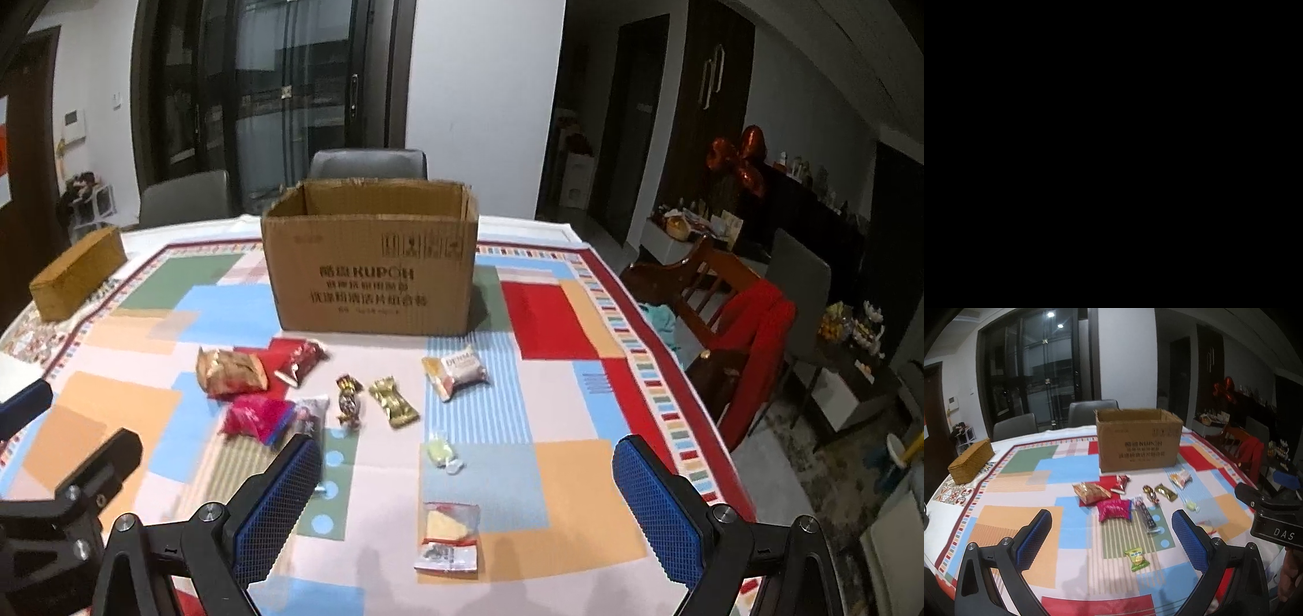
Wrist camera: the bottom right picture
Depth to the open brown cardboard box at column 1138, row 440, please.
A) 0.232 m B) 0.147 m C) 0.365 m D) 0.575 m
C) 0.365 m
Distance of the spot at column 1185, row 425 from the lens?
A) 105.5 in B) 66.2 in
A) 105.5 in
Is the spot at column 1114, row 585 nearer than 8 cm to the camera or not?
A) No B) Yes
A) No
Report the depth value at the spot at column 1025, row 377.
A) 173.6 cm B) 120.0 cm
B) 120.0 cm
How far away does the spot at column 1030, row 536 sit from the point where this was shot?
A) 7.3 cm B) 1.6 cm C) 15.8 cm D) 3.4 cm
A) 7.3 cm
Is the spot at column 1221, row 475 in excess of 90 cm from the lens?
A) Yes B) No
B) No
